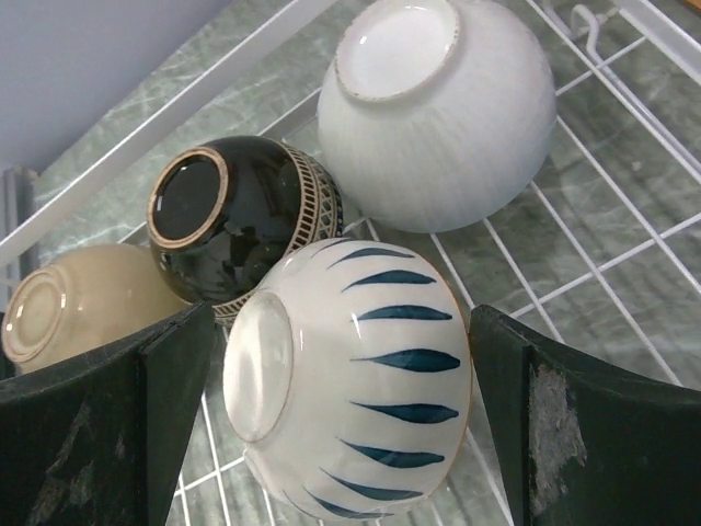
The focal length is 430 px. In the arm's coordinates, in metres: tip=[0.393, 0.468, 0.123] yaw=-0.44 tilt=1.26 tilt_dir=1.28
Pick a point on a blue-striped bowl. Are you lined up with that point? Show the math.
Blue-striped bowl: pixel (362, 384)
Spot straight below the gripper: (349, 308)
Gap right in the picture ≈ 0.008 m
Gap up in the picture ≈ -0.026 m
Picture right, in the arm's axes = (cos(yaw), sin(yaw)) = (cos(-0.44), sin(-0.44)) = (0.905, -0.426)
Picture up, in the arm's axes = (-sin(yaw), cos(yaw)) = (0.426, 0.905)
Move = gap right × picture right + gap up × picture up = 0.008 × (0.905, -0.426) + (-0.026) × (0.426, 0.905) = (-0.004, -0.027) m
Target = tip + move = (0.393, 0.468) + (-0.004, -0.027) = (0.389, 0.441) m
Distance to move = √((-0.004)² + (-0.027)²) = 0.027 m
Lined up (within 0.02 m)? 0.027 ≥ 0.02, so no
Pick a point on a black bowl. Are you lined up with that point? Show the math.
Black bowl: pixel (236, 219)
Spot straight below the gripper: (349, 308)
Gap right in the picture ≈ -0.060 m
Gap up in the picture ≈ 0.048 m
Picture right, in the arm's axes = (cos(yaw), sin(yaw)) = (cos(-0.44), sin(-0.44)) = (0.905, -0.426)
Picture up, in the arm's axes = (-sin(yaw), cos(yaw)) = (0.426, 0.905)
Move = gap right × picture right + gap up × picture up = -0.060 × (0.905, -0.426) + 0.048 × (0.426, 0.905) = (-0.034, 0.069) m
Target = tip + move = (0.393, 0.468) + (-0.034, 0.069) = (0.359, 0.537) m
Distance to move = √((-0.034)² + 0.069²) = 0.077 m
Lined up (within 0.02 m)? 0.077 ≥ 0.02, so no
